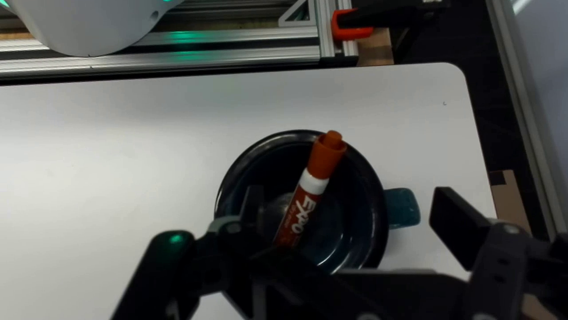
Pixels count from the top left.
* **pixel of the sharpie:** [310, 187]
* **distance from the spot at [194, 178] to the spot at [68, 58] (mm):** 168
